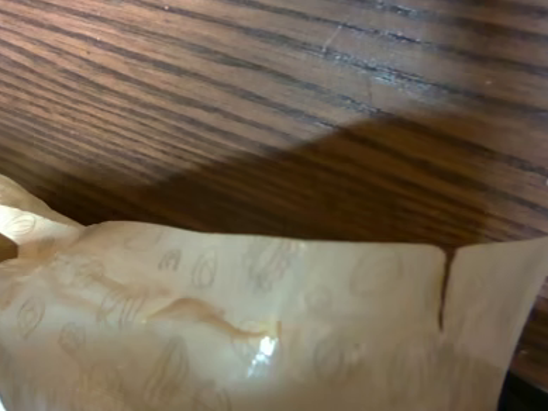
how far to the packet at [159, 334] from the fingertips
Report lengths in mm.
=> 14mm
